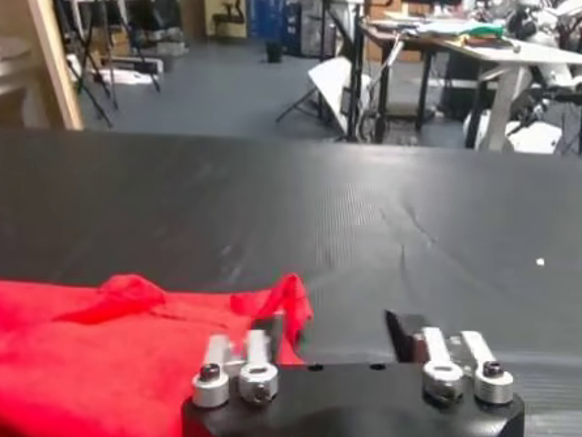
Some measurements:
pixel column 254, row 127 depth from viewpoint (meters): 3.23
depth to pixel column 497, row 168 (meters): 0.48
estimated depth of pixel column 313, row 263 (meters): 0.32
pixel column 355, row 97 camera depth (meters): 2.17
closer to camera (pixel column 495, row 338 vs pixel column 293, row 80): pixel column 495, row 338
depth at pixel column 294, row 73 (meters): 4.89
Euclidean distance pixel column 254, row 127 to pixel column 497, row 168 (meters): 2.87
